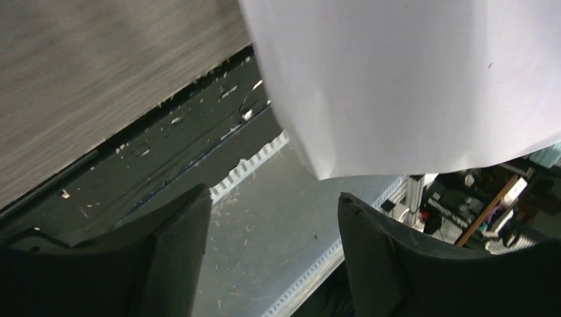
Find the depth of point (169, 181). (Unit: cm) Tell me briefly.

Seen from the camera, point (169, 181) lies at a depth of 28.5 centimeters.

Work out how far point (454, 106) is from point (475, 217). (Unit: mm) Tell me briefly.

In the real scene, point (454, 106) and point (475, 217) are separated by 3014 millimeters, point to point.

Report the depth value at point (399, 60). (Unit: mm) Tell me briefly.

Seen from the camera, point (399, 60) lies at a depth of 165 millimeters.

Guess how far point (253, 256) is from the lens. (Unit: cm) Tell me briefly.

Point (253, 256) is at a depth of 43.9 centimeters.

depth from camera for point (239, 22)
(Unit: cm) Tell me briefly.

Looking through the camera, point (239, 22) is about 25.5 centimeters away.

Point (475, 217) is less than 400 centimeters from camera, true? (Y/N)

Y.

